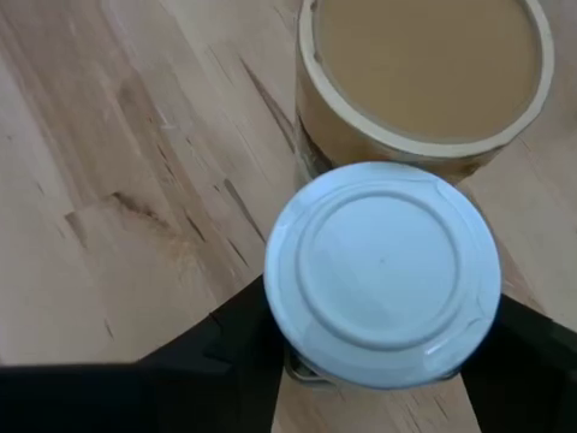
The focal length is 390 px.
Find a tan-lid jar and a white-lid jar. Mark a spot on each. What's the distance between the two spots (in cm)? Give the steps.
Tan-lid jar: pixel (422, 72), depth ≈ 8.7 cm
White-lid jar: pixel (382, 271), depth ≈ 7.1 cm
Offset in the image plane ≈ 4.4 cm
Depth offset = 8.7 - 7.1 = 1.6 cm
Straight-line distance = sqrt(offset in the image plane^2 + depth offset^2) = sqrt(4.4^2 + 1.6^2) = 4.7 cm
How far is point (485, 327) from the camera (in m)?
0.07
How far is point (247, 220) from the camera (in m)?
0.18
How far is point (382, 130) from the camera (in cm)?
7.9
